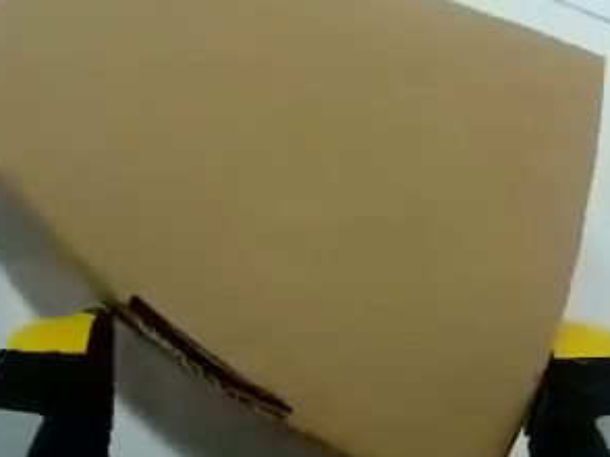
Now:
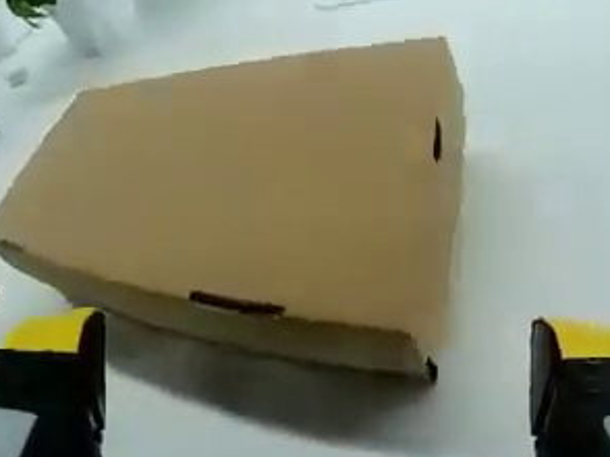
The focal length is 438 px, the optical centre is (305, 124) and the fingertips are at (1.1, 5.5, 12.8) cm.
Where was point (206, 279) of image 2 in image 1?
[167, 285]
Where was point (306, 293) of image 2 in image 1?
[317, 389]
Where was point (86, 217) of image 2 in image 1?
[34, 83]
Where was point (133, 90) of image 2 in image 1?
out of view
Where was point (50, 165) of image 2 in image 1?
out of view
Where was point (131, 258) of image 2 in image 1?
[65, 183]
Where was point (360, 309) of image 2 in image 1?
[388, 451]
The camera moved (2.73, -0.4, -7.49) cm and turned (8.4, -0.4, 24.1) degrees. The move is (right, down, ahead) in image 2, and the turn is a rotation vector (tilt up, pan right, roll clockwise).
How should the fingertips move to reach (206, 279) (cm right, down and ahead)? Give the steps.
Same point in image 1: (167, 285)
Lens distortion: large, but it mostly cancels out here
Corrected for the turn = (167, 285) rotated by (-8.4, 0.4, -24.1) degrees = (257, 407)
Shift in y = 407 − 279 = 128 px
Pixels from centre = 407 − 124 = 283 px
Depth = (focal length × move down − pixels from centre × move ahead) / shift = (438 × (-0.4) − 283 × (-7.49)) / 128 = (-175.2 − (-2119.67)) / 128 = 1944.47 / 128 = 15.2 cm
Right of the camera ≈ -3.7 cm
Down from the camera ≈ 5.7 cm
From the fingertips = (right, down, depth) − fingertips = (-3.7, 5.7, 15.2) − (1.1, 5.5, 12.8) = (-4.8, 0.2, 2.4) cm
Would the fingertips close on that exact spot? no
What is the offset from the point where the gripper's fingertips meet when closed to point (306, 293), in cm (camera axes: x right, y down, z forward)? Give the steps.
Same point in image 1: (317, 389)
Lens distortion: large, but it mostly cancels out here
Corrected for the turn = (317, 389) rotated by (-8.4, 0.4, -24.1) degrees = (454, 451)
Shift in y = 451 − 293 = 158 px
Pixels from centre = 451 − 124 = 327 px
Depth = (focal length × move down − pixels from centre × move ahead) / shift = (438 × (-0.4) − 327 × (-7.49)) / 158 = (-175.2 − (-2449.23)) / 158 = 2274.03 / 158 = 14.4 cm
Right of the camera ≈ 0.0 cm
Down from the camera ≈ 5.9 cm
From the fingertips = (right, down, depth) − fingertips = (0.0, 5.9, 14.4) − (1.1, 5.5, 12.8) = (-1.1, 0.4, 1.6) cm
Would the fingertips close on that exact spot? no
